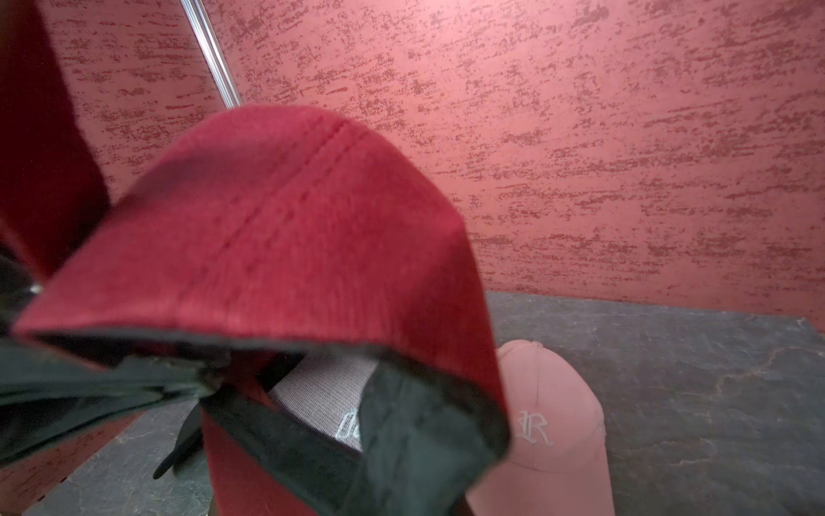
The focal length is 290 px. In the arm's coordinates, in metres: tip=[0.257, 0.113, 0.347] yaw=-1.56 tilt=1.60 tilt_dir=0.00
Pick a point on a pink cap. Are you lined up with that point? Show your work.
Pink cap: pixel (551, 477)
Spot straight below the gripper: below the image
Error right in the image ~ 0.102 m
Error up in the image ~ 0.134 m
Image right, in the arm's axes = (cos(yaw), sin(yaw)) = (cos(-1.56), sin(-1.56)) = (0.011, -1.000)
Image up, in the arm's axes = (-sin(yaw), cos(yaw)) = (1.000, 0.011)
Move = error right * image right + error up * image up = 0.102 * (0.011, -1.000) + 0.134 * (1.000, 0.011) = (0.135, -0.101) m
Target = tip + move = (0.257, 0.113) + (0.135, -0.101) = (0.392, 0.012) m
Distance to move = sqrt(0.135**2 + (-0.101)**2) = 0.169 m
Lined up (within 0.02 m)? 0.169 >= 0.02, so no
